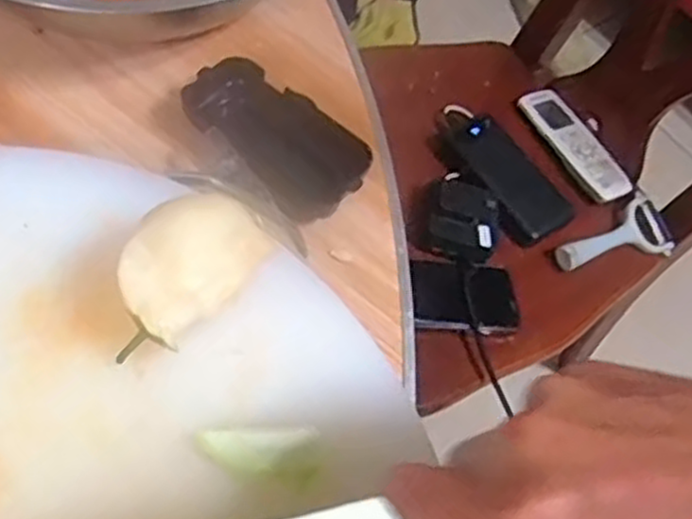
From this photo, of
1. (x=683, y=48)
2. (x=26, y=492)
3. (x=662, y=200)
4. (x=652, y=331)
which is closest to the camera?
(x=26, y=492)

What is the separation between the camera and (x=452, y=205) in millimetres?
772

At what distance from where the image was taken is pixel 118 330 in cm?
33.1

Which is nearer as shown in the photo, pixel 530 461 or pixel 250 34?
pixel 530 461

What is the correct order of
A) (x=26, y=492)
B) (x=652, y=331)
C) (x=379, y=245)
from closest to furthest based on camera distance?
(x=26, y=492)
(x=379, y=245)
(x=652, y=331)

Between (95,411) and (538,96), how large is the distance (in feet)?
2.35

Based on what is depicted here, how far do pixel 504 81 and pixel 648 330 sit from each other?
1.797ft

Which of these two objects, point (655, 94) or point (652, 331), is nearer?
point (655, 94)

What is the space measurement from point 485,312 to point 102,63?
457 millimetres

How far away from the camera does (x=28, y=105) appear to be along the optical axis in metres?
0.42

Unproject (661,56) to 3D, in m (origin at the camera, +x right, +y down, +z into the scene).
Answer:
(0.335, -0.219, 0.845)

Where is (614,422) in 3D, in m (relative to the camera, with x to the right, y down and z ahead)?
(0.078, 0.048, 0.230)

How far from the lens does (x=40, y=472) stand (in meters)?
0.30

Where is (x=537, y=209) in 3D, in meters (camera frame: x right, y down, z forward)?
(0.201, -0.054, 0.823)

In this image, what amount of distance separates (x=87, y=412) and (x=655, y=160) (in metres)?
1.39

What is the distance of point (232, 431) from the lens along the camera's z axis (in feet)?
1.03

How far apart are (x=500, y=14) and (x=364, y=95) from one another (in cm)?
121.6

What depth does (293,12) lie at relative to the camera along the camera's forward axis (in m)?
0.49

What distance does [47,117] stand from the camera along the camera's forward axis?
0.42 m

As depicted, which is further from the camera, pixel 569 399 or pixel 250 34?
pixel 250 34

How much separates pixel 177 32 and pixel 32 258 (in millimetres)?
192

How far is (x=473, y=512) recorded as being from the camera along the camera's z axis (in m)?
0.23

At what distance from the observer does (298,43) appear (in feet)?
1.56
